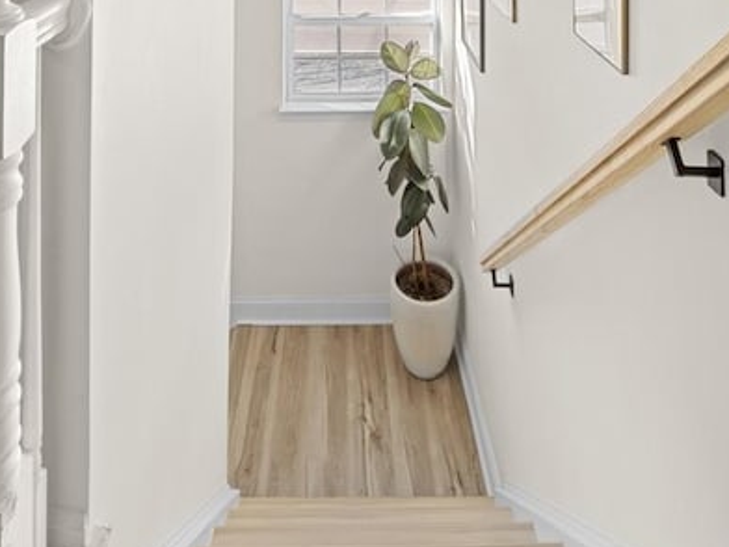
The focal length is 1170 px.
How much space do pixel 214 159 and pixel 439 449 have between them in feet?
6.96

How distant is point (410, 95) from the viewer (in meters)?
5.70

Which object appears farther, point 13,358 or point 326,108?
point 326,108

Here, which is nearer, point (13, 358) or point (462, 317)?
point (13, 358)

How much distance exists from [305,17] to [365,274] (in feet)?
4.66

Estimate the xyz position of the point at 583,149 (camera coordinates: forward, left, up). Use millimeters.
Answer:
(2666, -499, 282)

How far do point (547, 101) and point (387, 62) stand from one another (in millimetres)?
2696

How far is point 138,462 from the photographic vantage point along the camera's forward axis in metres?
2.42

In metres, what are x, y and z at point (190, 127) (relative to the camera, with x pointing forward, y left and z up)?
(2.80, 0.42, 0.35)

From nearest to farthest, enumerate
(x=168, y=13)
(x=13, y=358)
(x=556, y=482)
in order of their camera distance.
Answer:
(x=13, y=358), (x=168, y=13), (x=556, y=482)

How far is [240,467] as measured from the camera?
15.2 ft

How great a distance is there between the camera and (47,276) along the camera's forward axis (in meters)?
2.01

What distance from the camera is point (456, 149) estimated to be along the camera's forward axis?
5.95 metres

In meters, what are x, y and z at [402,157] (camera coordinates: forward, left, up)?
(5.56, -0.18, 0.55)

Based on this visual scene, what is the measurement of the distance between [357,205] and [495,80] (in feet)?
7.20

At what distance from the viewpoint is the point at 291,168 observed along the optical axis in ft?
20.6

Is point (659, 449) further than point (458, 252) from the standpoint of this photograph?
No

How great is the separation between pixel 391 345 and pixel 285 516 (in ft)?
8.73

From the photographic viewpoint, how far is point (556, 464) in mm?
3074

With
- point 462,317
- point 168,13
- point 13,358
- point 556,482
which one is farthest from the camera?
point 462,317

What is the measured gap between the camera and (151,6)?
2.41 metres

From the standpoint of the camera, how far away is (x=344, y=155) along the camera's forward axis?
20.5 feet

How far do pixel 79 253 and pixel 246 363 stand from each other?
12.4ft
